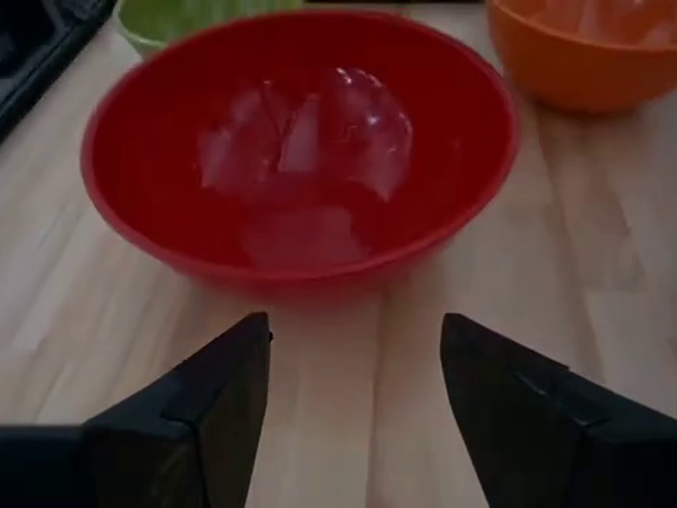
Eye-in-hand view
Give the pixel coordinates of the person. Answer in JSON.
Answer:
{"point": null}
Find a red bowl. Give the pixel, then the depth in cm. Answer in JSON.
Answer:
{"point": [299, 147], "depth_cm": 38}
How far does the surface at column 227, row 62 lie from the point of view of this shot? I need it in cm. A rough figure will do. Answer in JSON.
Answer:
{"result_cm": 34}
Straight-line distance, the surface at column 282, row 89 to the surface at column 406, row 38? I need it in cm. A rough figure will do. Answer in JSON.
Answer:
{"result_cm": 10}
